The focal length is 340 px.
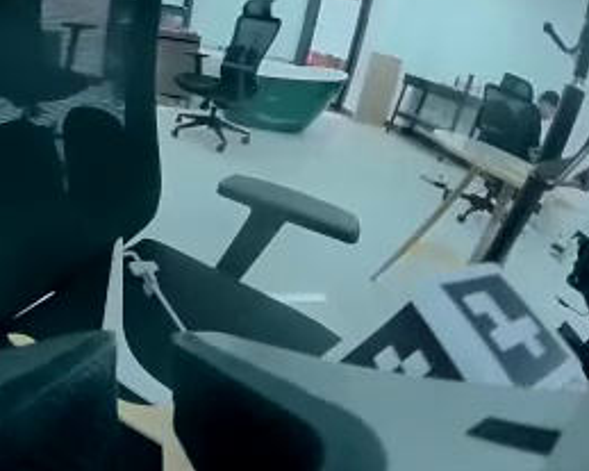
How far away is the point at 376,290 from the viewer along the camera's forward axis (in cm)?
284.2

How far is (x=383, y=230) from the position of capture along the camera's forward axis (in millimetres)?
3639

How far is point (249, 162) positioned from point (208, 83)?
0.994m

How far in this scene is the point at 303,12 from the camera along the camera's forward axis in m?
6.178

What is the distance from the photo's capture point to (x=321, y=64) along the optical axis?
7.028 meters

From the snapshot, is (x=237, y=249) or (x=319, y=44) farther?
(x=319, y=44)

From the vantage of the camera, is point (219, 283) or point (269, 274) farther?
point (269, 274)

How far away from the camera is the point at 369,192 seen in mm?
4307

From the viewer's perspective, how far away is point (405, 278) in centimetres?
312.3

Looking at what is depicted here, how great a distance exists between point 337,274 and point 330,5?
5998 millimetres

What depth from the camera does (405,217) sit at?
4.090 metres

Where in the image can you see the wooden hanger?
(153, 428)

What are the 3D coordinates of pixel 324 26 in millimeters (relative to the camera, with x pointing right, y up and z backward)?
(868, 4139, -6524)

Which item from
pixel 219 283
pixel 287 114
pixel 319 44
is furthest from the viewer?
pixel 319 44

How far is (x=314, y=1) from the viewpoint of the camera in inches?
241.20

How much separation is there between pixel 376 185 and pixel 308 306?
259.6cm

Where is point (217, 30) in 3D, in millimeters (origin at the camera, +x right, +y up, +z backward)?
(-1186, 3699, -5518)

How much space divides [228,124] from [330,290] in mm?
2509
